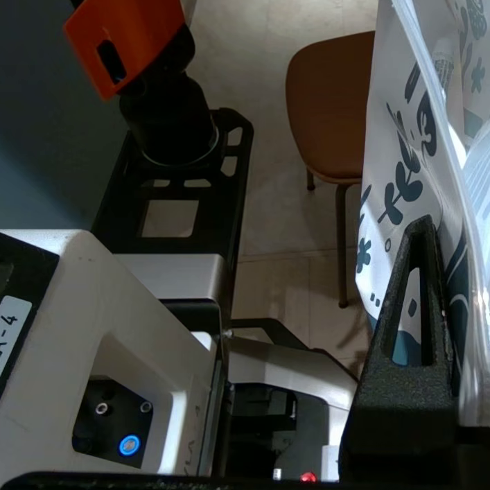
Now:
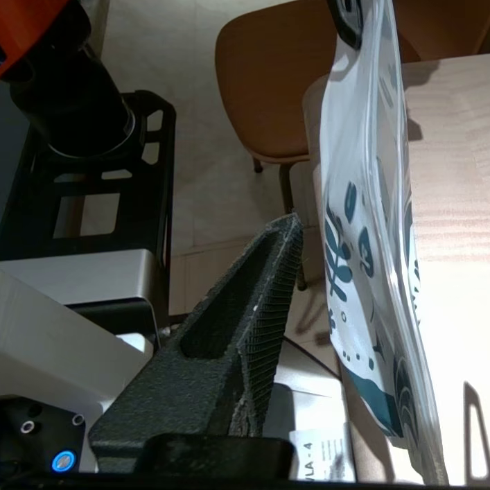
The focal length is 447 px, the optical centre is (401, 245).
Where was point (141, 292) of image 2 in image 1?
[211, 294]
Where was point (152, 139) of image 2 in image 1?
[231, 153]
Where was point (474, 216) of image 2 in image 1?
out of view
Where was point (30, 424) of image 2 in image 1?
[103, 406]
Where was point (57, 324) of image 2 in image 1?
[153, 316]
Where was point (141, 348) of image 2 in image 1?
[207, 346]
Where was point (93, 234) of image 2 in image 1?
[172, 236]
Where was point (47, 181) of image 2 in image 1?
[137, 185]
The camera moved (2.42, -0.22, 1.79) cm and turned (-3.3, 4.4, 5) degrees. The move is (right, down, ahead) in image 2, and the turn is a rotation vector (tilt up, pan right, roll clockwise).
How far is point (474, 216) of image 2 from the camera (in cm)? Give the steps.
Match in image 1: out of view, so can't triangulate
Depth by eye ≈ 34.4 cm
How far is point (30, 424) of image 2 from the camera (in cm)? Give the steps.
Match in image 1: (103, 406)
Lens distortion: too large to triangulate
Depth by eye ≈ 37.5 cm
